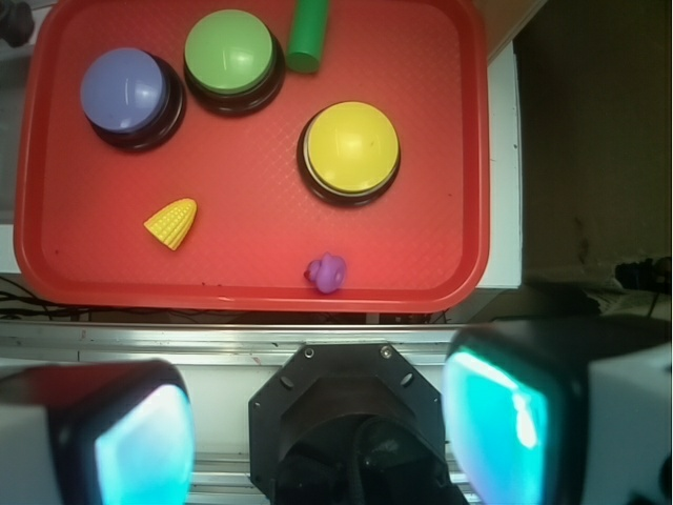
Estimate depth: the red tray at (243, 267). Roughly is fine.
About 291mm
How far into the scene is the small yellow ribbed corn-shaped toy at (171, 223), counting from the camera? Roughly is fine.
About 268mm
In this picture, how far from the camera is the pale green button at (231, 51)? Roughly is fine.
About 261mm
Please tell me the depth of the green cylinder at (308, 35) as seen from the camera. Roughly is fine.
About 276mm
